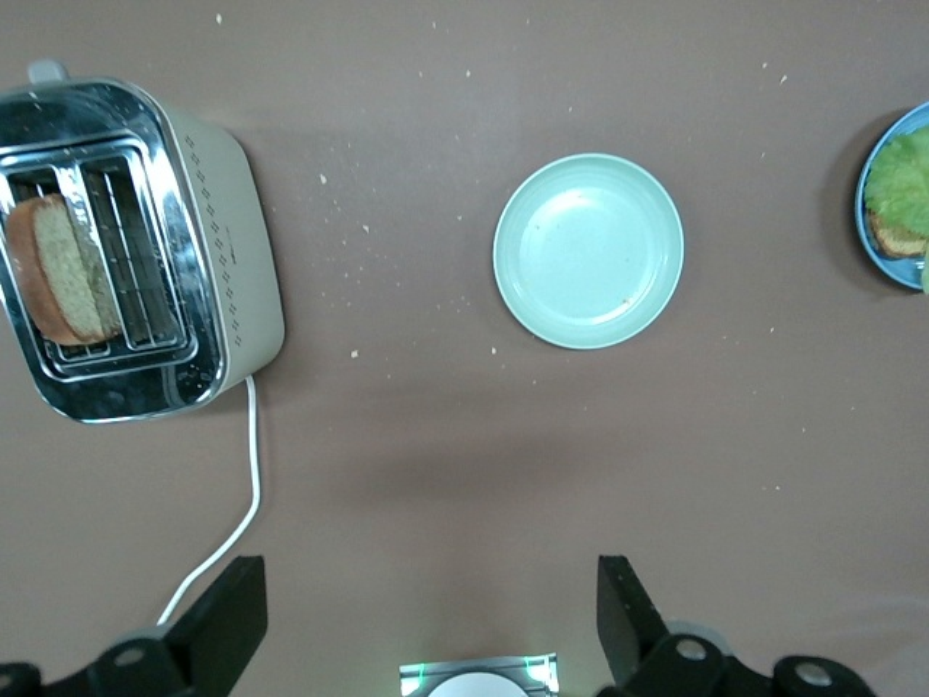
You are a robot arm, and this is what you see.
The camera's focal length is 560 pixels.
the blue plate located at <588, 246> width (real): 0.196 m
